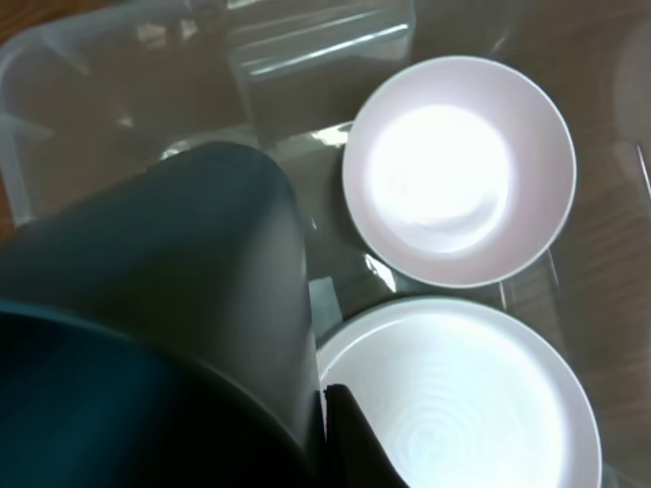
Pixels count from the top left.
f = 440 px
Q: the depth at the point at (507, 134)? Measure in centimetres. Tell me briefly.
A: I'd say 22.9 cm.
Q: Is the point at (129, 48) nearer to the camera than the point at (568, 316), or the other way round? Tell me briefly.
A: The point at (129, 48) is closer.
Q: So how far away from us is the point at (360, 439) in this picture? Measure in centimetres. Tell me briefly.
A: The point at (360, 439) sits about 6.8 cm away.
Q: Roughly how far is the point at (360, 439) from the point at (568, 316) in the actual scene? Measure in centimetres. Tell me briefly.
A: 27.6 cm or so.
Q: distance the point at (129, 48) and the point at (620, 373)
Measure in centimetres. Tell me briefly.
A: About 34.2 cm, straight-line.
